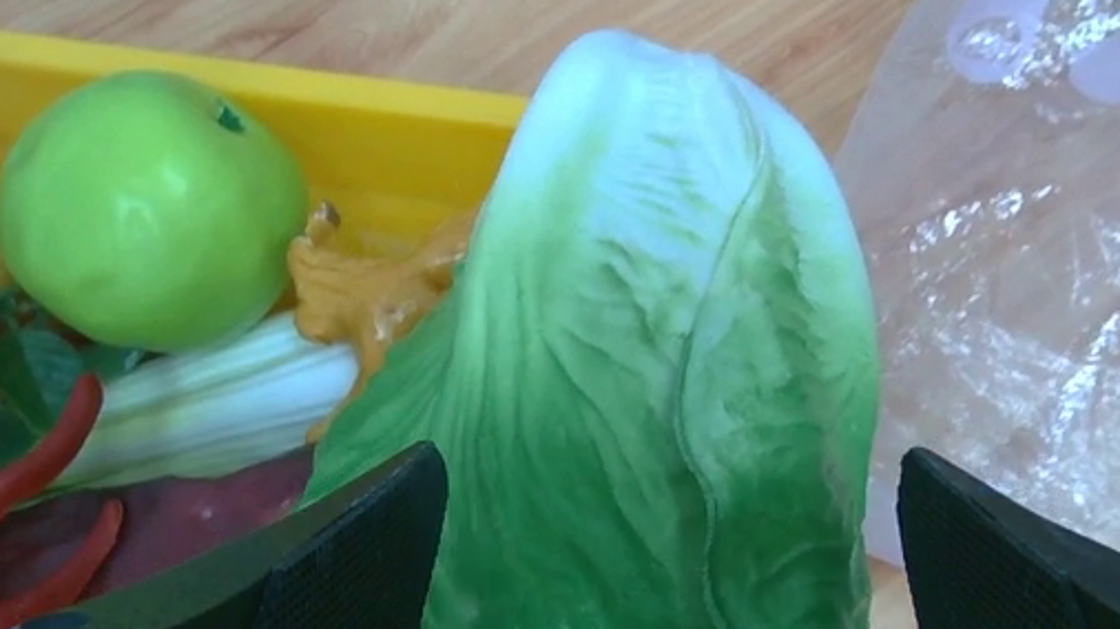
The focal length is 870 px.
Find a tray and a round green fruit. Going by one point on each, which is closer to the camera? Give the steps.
Tray: pixel (403, 153), depth ~ 28.8 cm
Round green fruit: pixel (153, 207), depth ~ 22.6 cm
Compare the depths: 22.6 < 28.8
Closer: round green fruit
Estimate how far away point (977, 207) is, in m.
0.331
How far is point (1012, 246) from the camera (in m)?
0.327
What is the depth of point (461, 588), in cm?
15.2
